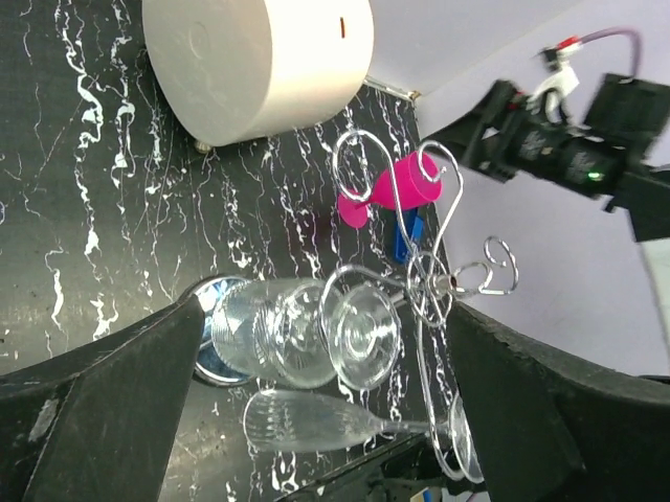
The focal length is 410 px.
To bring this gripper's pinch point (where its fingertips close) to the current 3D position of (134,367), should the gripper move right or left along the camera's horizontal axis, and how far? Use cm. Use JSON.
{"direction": "left", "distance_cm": 4.5}

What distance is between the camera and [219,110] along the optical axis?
1.567 ft

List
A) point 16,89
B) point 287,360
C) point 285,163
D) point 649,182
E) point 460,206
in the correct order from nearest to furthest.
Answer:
point 287,360
point 649,182
point 16,89
point 285,163
point 460,206

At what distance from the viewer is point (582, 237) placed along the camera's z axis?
77.3cm

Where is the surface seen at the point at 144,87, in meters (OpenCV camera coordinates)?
(-0.244, -0.222, 0.543)

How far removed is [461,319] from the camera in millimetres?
132

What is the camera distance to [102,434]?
84 millimetres

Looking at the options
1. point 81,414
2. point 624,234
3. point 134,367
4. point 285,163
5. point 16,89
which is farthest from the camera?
point 624,234

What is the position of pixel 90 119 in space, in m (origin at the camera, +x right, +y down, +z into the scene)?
(-0.283, -0.161, 0.486)

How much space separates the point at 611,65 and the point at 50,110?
2.969 ft

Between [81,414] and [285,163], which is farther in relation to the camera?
[285,163]

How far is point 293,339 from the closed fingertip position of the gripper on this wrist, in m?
0.09

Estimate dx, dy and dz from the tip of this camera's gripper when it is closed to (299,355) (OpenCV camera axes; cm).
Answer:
(-1.4, 4.0, 8.8)

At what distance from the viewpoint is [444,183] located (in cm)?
97.9

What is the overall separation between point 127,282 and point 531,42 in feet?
2.95

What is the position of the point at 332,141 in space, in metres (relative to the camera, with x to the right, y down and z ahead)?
(0.009, -0.209, 0.766)

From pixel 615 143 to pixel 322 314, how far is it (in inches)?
14.57

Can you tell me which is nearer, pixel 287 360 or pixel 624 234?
pixel 287 360

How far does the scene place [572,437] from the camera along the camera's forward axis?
2.83 inches

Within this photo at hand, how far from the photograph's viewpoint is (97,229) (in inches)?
18.20

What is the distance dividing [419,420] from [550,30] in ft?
2.67

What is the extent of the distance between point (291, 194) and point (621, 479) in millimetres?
630

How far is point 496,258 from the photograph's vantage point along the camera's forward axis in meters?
0.90

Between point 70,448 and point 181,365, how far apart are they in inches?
2.15

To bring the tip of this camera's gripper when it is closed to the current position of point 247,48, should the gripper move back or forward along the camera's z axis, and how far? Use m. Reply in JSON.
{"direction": "forward", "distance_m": 0.264}

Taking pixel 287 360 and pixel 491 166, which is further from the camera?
pixel 491 166

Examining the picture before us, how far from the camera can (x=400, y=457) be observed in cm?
67.6
